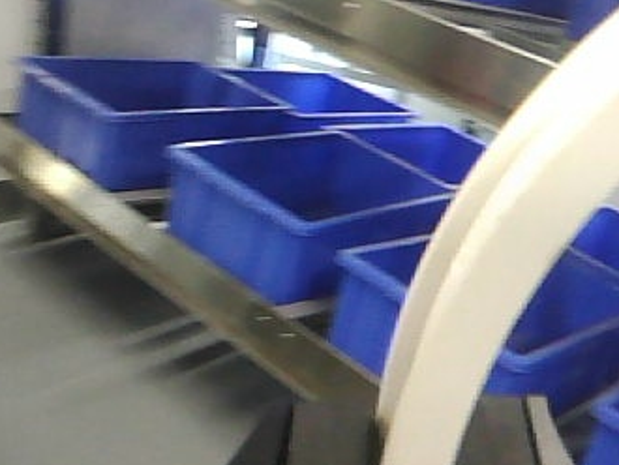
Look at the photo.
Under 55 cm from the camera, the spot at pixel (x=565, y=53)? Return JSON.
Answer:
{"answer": false}
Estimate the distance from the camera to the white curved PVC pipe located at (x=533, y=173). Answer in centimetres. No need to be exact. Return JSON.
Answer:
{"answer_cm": 8}
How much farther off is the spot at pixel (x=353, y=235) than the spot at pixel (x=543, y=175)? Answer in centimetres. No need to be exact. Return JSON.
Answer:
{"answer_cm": 148}
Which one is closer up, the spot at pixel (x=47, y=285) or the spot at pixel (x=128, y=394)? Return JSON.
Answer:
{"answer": "spot at pixel (x=128, y=394)"}
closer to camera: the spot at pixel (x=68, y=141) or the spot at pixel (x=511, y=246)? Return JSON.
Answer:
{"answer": "spot at pixel (x=511, y=246)"}
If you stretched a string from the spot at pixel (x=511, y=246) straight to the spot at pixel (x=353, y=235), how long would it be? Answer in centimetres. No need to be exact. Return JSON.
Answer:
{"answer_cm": 147}
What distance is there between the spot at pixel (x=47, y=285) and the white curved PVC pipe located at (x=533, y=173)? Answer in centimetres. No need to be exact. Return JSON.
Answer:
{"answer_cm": 216}
